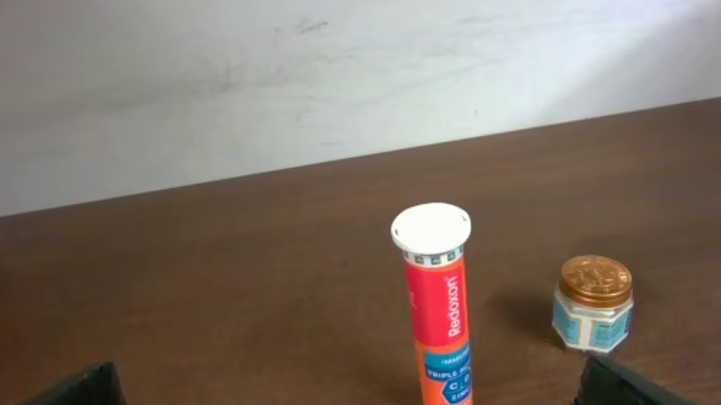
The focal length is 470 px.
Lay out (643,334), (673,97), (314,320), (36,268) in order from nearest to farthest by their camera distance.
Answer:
1. (643,334)
2. (314,320)
3. (36,268)
4. (673,97)

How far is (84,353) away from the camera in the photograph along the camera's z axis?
0.375m

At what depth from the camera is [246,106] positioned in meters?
0.607

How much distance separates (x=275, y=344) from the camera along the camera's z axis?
34.8cm

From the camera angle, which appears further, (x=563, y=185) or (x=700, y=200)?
(x=563, y=185)

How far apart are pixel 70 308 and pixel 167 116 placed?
0.910ft

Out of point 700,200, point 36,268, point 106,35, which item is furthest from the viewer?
point 106,35

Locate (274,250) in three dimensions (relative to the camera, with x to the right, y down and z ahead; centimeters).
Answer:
(-8.5, 4.8, 46.4)

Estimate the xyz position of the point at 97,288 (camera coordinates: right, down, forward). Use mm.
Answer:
(-261, 85, 458)

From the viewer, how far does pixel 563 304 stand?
288 millimetres

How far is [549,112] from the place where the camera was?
0.617 m

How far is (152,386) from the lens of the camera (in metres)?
0.330

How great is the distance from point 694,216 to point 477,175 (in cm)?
20.7

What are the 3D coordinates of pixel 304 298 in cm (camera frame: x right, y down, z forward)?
(-4.7, 8.1, 39.1)

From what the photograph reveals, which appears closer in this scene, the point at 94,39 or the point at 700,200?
the point at 700,200

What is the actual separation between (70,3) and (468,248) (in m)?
0.529

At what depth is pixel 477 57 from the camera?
22.93 inches

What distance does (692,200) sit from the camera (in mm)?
420

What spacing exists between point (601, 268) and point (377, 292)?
0.550 feet

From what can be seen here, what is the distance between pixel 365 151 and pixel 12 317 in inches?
17.09

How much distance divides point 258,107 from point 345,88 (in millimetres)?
115

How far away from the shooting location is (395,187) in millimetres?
541

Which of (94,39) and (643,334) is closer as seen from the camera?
(643,334)
